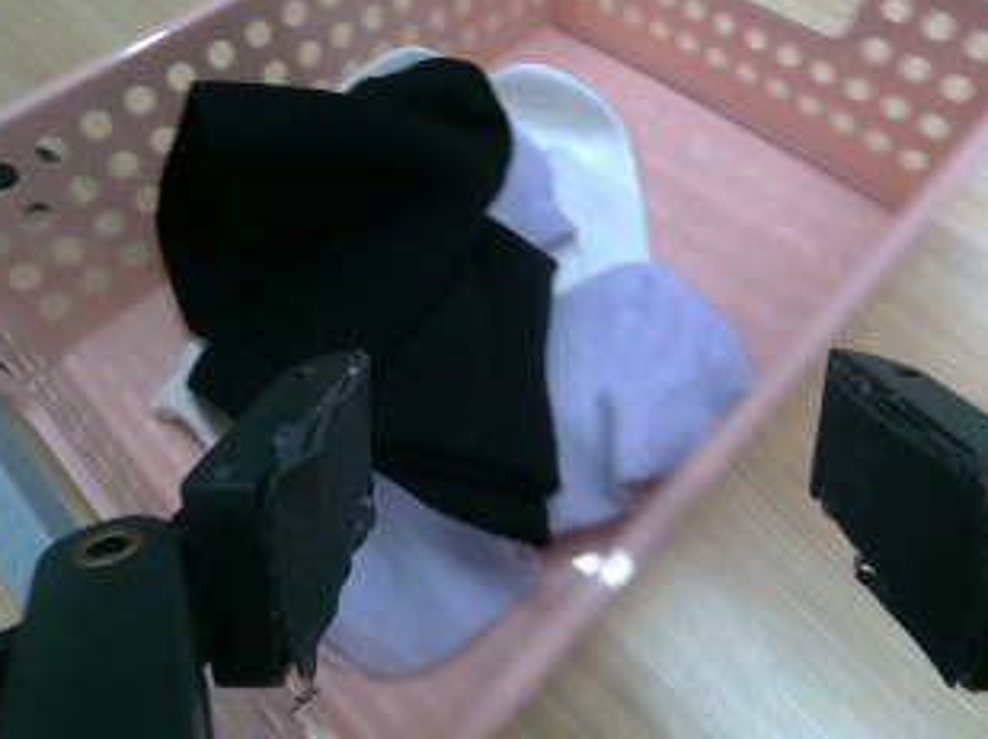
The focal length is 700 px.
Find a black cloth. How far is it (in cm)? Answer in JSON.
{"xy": [337, 251], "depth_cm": 20.6}
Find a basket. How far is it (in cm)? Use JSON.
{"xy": [810, 132], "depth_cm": 28.0}
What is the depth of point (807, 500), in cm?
21.6
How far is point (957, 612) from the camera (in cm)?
7.2
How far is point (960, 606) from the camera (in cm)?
7.1
